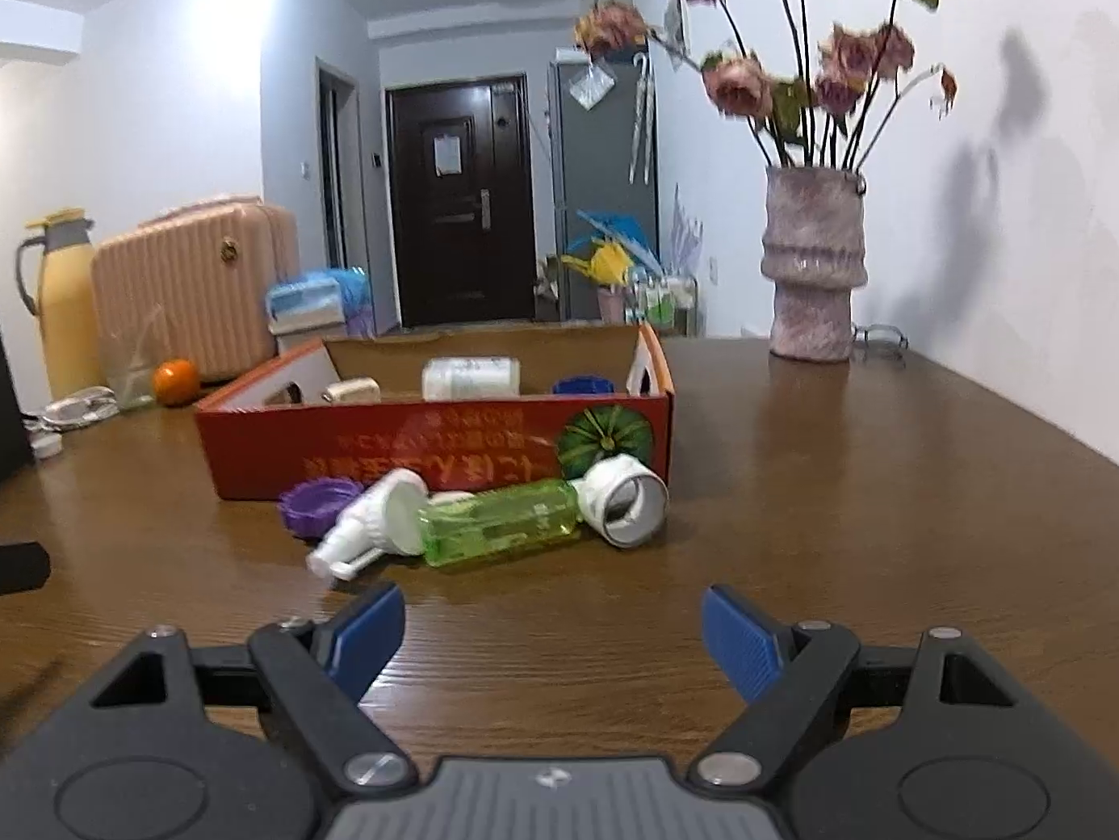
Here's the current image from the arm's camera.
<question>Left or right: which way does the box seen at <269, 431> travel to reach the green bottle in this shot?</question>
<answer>Right</answer>
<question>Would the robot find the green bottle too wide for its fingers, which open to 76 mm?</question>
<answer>No</answer>
